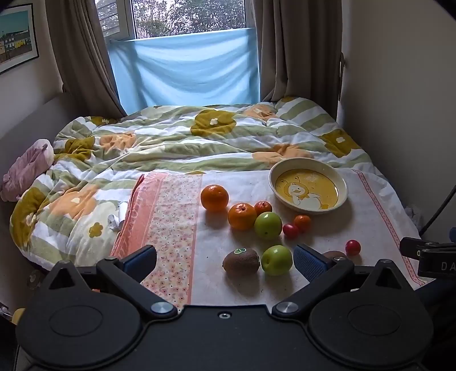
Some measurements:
Quick check: width of the kiwi at pixel 241,262, in centimetres? Return JSON.
Answer:
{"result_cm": 6.3}
Estimate the real-world distance between the kiwi at pixel 241,262 and the blue sheet at pixel 203,68. Report lengths in centimetres. Return JSON.
Answer:
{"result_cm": 155.6}
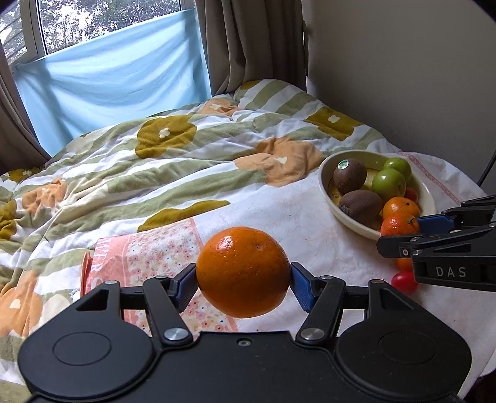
Quick check: width of the mandarin at pixel 243,272, in centimetres? Return JSON.
Answer:
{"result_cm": 5.5}
Estimate the real-world distance between the bowl at pixel 374,161 and the mandarin at pixel 243,272. Report lengths in centimetres. Return JSON.
Answer:
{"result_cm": 36.5}
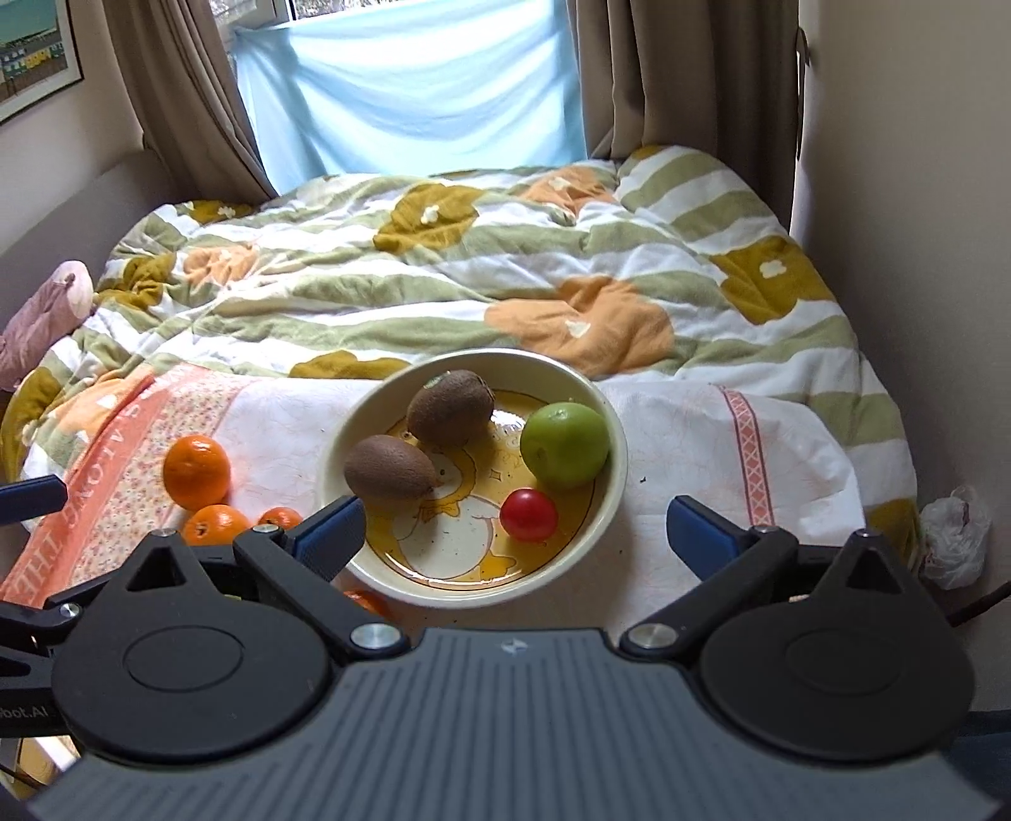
Quick check: width of the small red tomato at pixel 528,514, in centimetres? Return JSON.
Answer:
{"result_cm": 3.4}
Estimate the real-world distance between the small red tomato at pixel 528,514 and the green apple at pixel 563,440. Report lengths in centimetres. Return JSON.
Answer:
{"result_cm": 4.7}
